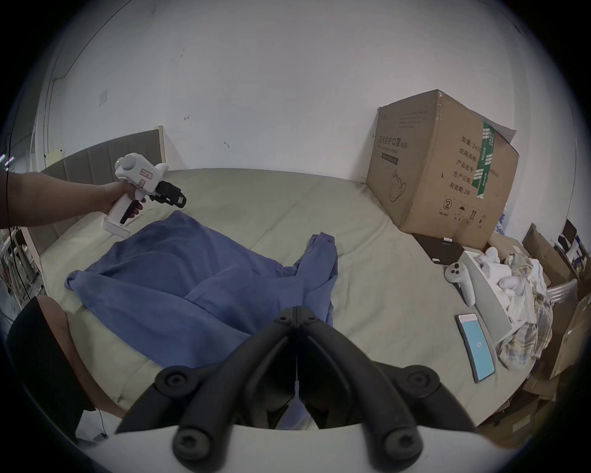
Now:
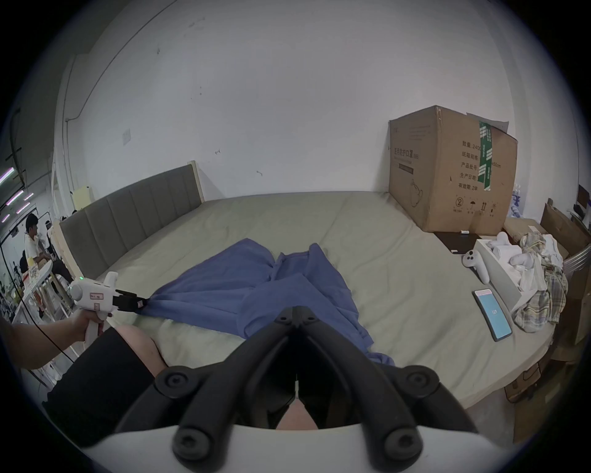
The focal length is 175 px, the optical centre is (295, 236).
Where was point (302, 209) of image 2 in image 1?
[262, 187]
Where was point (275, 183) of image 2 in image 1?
[241, 157]
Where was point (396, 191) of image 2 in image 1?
[374, 183]
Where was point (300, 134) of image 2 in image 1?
[278, 107]
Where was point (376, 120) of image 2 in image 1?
[365, 104]
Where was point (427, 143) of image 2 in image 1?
[420, 131]
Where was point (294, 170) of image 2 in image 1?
[264, 145]
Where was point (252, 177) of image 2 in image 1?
[218, 149]
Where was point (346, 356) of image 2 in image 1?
on the gripper
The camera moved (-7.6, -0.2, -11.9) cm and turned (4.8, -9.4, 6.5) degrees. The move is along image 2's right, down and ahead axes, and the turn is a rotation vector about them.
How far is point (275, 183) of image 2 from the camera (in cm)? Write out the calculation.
Match in image 1: (241, 157)
Lens distortion: too large to triangulate
Depth: about 125.2 cm
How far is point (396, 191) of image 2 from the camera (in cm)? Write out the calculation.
Match in image 1: (374, 183)
Lens distortion: too large to triangulate
Depth: about 93.3 cm
